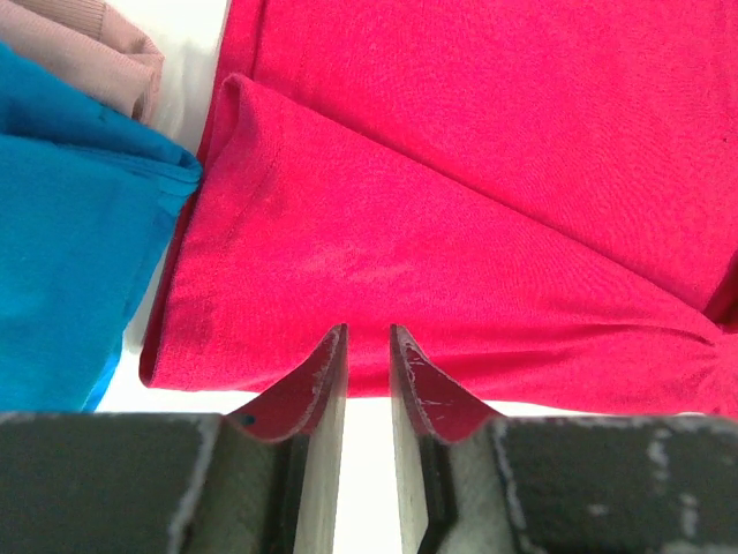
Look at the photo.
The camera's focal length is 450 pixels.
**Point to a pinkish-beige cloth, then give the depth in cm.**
98,52, 11.6 cm

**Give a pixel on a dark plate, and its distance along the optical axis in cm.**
I don't see any dark plate in this image.

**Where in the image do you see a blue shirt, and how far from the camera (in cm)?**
69,231, 11.4 cm

